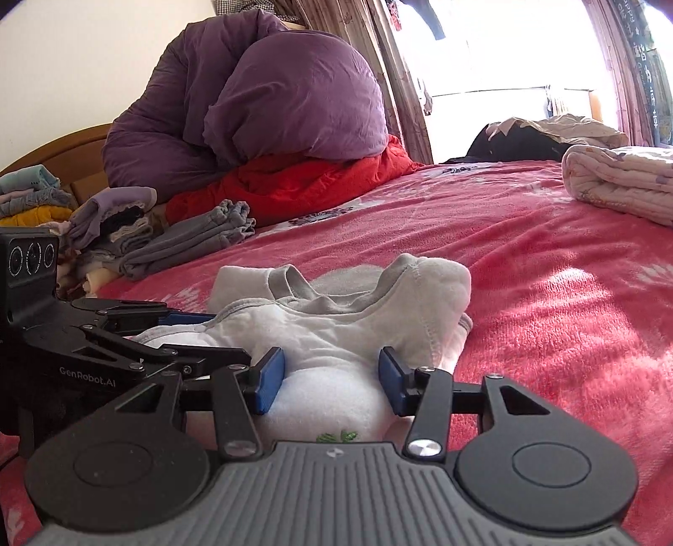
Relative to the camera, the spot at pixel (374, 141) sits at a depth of 71.8 cm.
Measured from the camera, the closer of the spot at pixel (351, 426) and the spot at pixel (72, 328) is the spot at pixel (351, 426).
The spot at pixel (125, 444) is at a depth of 4.9 cm.
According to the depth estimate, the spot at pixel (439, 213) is 38.3 cm from the camera.
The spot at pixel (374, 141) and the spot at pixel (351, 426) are 74.4 cm apart.
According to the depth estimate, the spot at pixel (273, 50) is 54.1 cm from the camera.
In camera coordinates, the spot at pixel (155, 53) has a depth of 122.0 cm.
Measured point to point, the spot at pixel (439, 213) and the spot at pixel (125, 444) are 40.1 cm apart.
